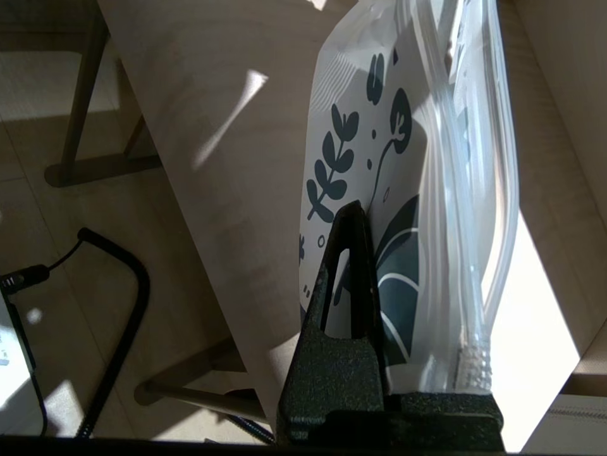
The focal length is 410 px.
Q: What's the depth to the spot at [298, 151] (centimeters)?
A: Close to 19.8 cm.
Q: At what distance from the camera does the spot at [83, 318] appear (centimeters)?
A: Approximately 81.1 cm.
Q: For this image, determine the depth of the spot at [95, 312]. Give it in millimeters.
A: Maybe 824 mm.
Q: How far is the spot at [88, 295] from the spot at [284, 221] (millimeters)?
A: I get 770 mm.
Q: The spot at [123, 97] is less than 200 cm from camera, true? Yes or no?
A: Yes.
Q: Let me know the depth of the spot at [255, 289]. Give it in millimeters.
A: I'd say 193 mm.
